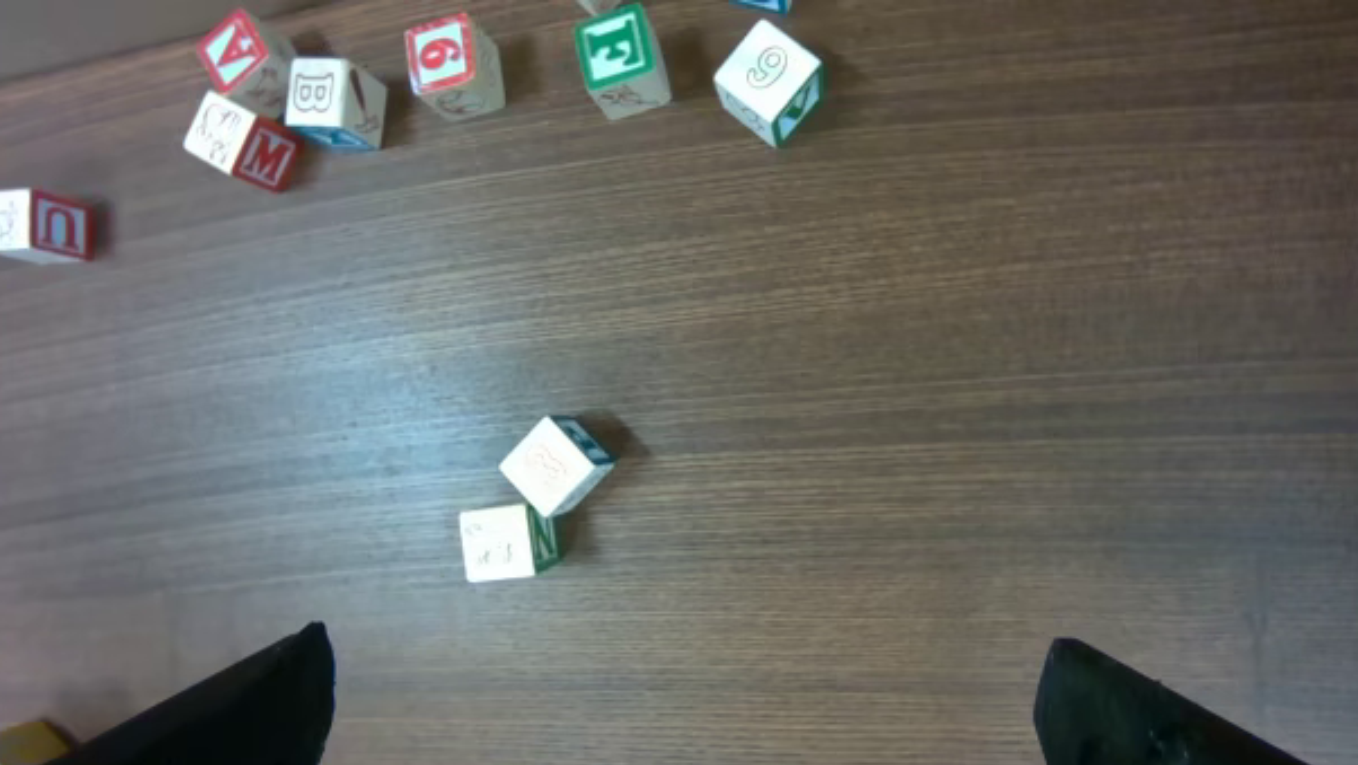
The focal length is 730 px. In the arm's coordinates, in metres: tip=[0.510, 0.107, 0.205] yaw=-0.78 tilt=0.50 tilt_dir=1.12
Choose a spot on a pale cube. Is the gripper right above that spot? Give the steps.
Pale cube: pixel (560, 461)
Going straight down, the gripper lands at: (777, 512)
Error right in the image ≈ -0.085 m
Error up in the image ≈ 0.022 m
Image right, in the arm's axes = (cos(yaw), sin(yaw)) = (cos(-0.78), sin(-0.78)) = (0.711, -0.703)
Image up, in the arm's axes = (-sin(yaw), cos(yaw)) = (0.703, 0.711)
Move = error right * image right + error up * image up = -0.085 * (0.711, -0.703) + 0.022 * (0.703, 0.711) = (-0.045, 0.075) m
New position = tip + move = (0.510, 0.107) + (-0.045, 0.075) = (0.465, 0.182) m
Distance to move = sqrt((-0.045)^2 + 0.075^2) = 0.087 m
Lined up (within 0.02 m)? 0.087 >= 0.02, so no
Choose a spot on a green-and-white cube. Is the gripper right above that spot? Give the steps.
Green-and-white cube: pixel (508, 533)
Going straight down, the gripper lands at: (777, 512)
Error right in the image ≈ -0.106 m
Error up in the image ≈ -0.008 m
Image right, in the arm's axes = (cos(yaw), sin(yaw)) = (cos(-0.78), sin(-0.78)) = (0.711, -0.703)
Image up, in the arm's axes = (-sin(yaw), cos(yaw)) = (0.703, 0.711)
Move = error right * image right + error up * image up = -0.106 * (0.711, -0.703) + (-0.008) * (0.703, 0.711) = (-0.081, 0.069) m
New position = tip + move = (0.510, 0.107) + (-0.081, 0.069) = (0.429, 0.176) m
Distance to move = sqrt((-0.081)^2 + 0.069^2) = 0.106 m
Lined up (within 0.02 m)? 0.106 >= 0.02, so no
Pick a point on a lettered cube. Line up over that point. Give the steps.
Lettered cube: pixel (39, 229)
Going straight down, the gripper lands at: (777, 512)
Error right in the image ≈ -0.359 m
Error up in the image ≈ 0.132 m
Image right, in the arm's axes = (cos(yaw), sin(yaw)) = (cos(-0.78), sin(-0.78)) = (0.711, -0.703)
Image up, in the arm's axes = (-sin(yaw), cos(yaw)) = (0.703, 0.711)
Move = error right * image right + error up * image up = -0.359 * (0.711, -0.703) + 0.132 * (0.703, 0.711) = (-0.162, 0.346) m
New position = tip + move = (0.510, 0.107) + (-0.162, 0.346) = (0.348, 0.453) m
Distance to move = sqrt((-0.162)^2 + 0.346^2) = 0.382 m
Lined up to begin with (within 0.02 m)? 0.382 >= 0.02, so no
